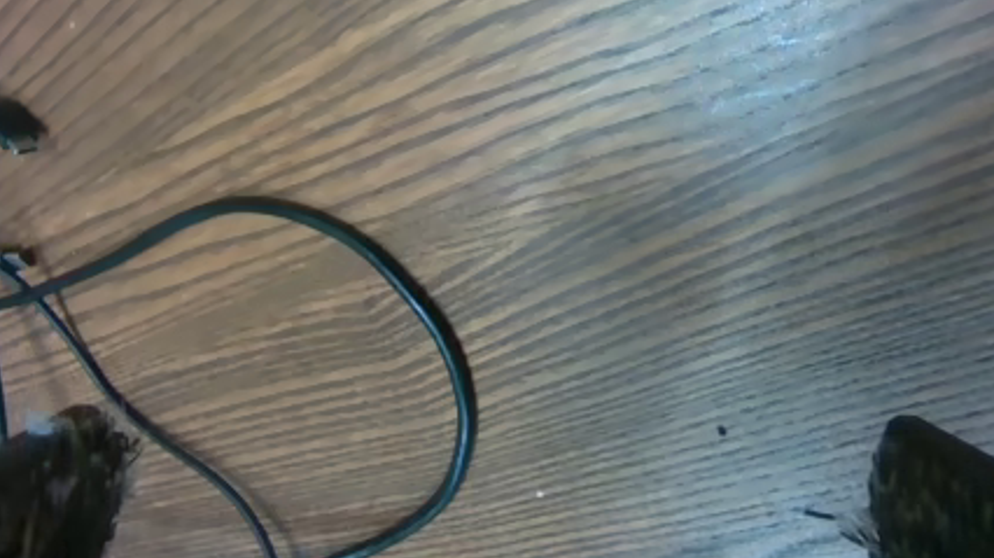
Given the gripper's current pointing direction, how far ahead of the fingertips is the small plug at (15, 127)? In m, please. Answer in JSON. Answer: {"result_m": 0.185}
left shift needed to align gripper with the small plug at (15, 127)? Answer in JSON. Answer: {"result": true}
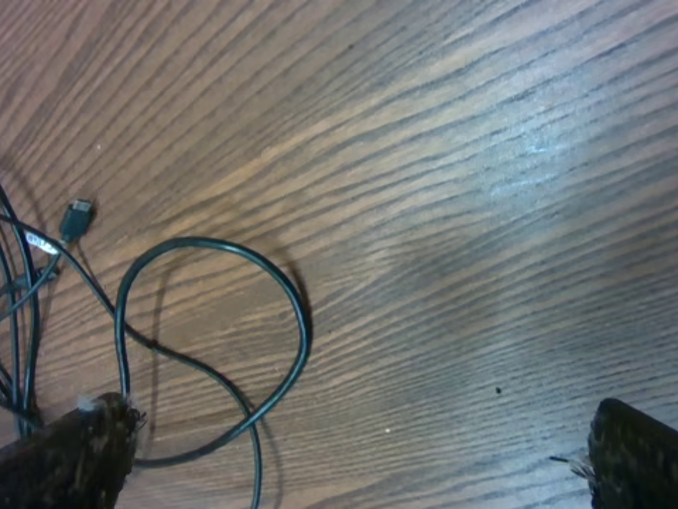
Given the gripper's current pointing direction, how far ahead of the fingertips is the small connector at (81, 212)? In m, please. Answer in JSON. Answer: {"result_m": 0.179}
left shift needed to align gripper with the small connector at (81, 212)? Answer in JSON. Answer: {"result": true}
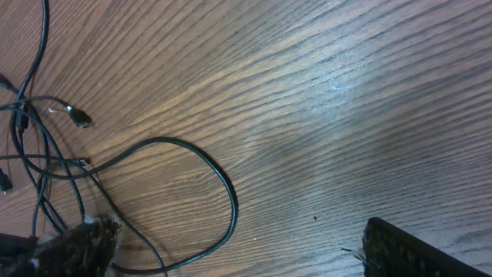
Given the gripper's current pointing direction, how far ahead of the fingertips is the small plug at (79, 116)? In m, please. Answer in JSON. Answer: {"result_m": 0.188}
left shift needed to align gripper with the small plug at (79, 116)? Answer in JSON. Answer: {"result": true}
